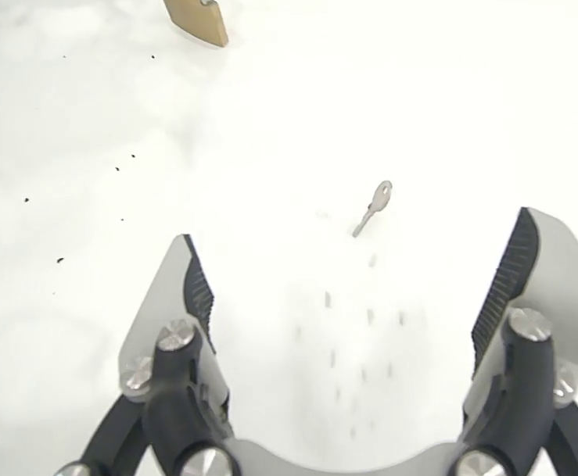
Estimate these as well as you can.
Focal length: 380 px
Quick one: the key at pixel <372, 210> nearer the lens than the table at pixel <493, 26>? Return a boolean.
True

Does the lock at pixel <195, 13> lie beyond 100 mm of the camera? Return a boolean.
True

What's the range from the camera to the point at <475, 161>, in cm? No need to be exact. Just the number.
23

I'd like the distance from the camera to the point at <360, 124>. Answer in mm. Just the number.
237

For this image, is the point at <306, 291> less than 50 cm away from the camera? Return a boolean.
True

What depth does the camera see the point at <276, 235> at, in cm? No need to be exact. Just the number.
22

